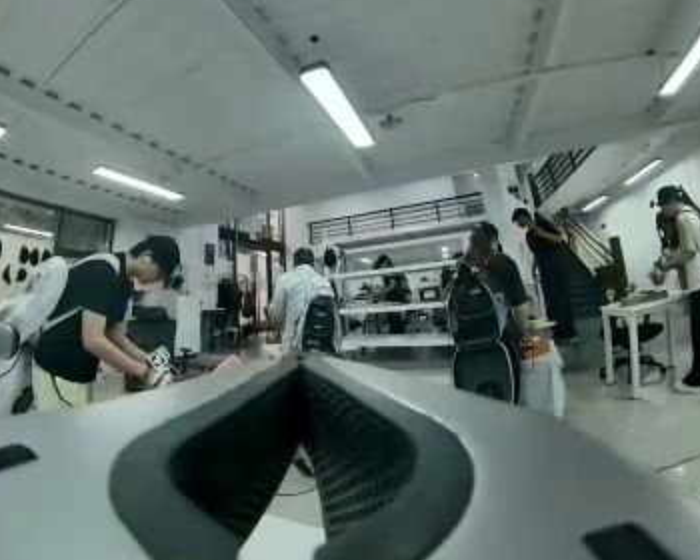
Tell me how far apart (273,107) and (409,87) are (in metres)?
1.270

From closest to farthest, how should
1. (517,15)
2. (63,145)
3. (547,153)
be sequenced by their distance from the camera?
(517,15), (63,145), (547,153)

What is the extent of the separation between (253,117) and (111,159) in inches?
80.19

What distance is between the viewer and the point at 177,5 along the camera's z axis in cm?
114.3

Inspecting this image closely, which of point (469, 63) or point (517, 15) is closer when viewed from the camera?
point (517, 15)

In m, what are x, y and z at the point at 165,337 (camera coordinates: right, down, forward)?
(-1.903, 0.673, 2.856)

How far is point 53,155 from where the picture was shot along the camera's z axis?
8.005 feet

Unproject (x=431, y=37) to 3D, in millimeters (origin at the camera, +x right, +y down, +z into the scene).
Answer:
(658, -1714, 1742)

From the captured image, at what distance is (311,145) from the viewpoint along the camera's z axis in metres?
3.240

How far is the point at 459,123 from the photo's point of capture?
302.0 centimetres

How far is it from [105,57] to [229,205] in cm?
331.6

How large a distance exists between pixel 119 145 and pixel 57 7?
1.631m

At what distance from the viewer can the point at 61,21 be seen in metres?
0.925

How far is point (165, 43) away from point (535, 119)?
382.3 centimetres

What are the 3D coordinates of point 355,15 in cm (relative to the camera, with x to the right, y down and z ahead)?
(9.1, -168.6, 149.0)

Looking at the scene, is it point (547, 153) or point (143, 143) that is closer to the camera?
point (143, 143)

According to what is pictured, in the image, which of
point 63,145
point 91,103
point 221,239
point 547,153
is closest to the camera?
point 91,103

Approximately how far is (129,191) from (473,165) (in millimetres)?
5144

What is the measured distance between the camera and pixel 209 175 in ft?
11.906

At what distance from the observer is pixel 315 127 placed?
112.08 inches

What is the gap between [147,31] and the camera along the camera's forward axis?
126.7cm

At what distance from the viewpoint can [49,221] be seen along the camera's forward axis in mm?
3169
